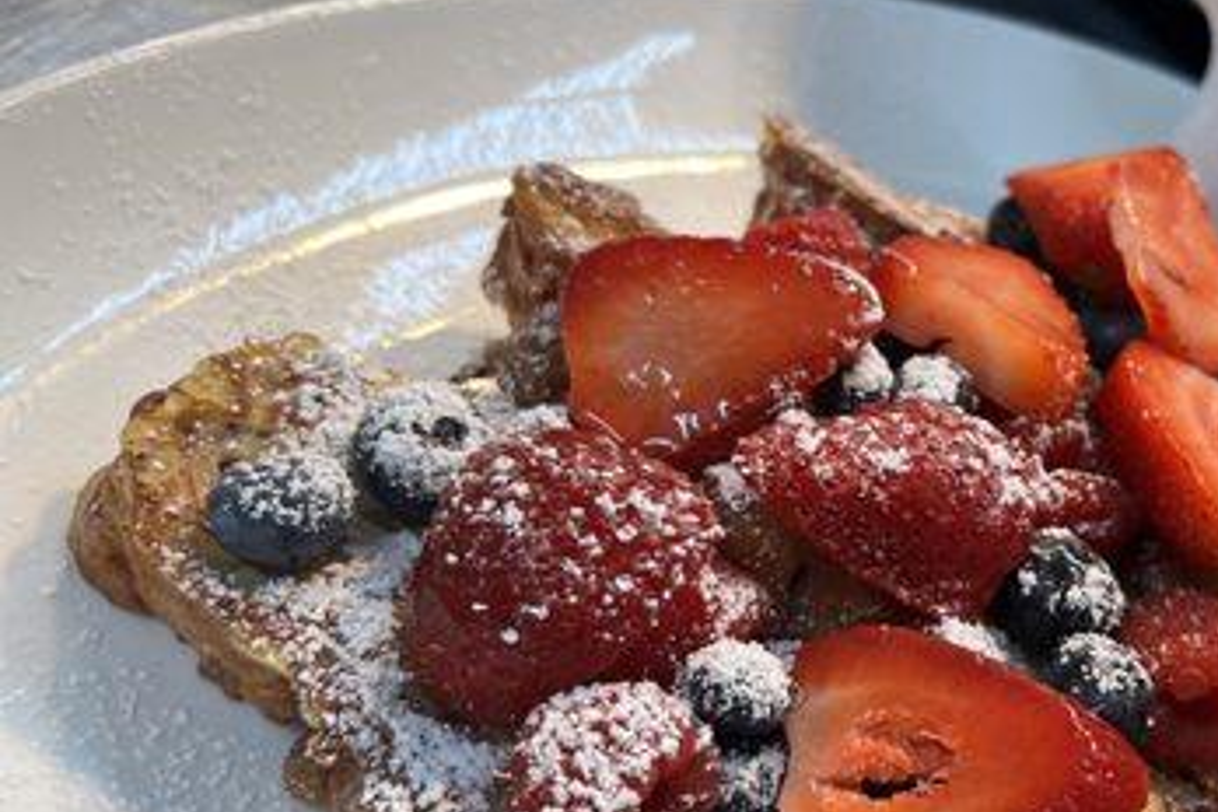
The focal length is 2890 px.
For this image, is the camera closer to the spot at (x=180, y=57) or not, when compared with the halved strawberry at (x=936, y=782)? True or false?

false

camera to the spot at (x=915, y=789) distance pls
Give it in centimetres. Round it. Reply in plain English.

About 30 centimeters.

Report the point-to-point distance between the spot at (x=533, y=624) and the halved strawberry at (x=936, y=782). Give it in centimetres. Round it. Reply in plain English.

roughly 4 centimeters

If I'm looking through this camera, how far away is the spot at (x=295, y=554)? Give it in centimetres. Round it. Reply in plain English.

Its depth is about 32 centimeters.

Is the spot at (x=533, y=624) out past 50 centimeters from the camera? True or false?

false

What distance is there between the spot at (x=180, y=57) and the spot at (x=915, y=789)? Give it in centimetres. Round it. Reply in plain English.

My estimate is 15 centimeters.

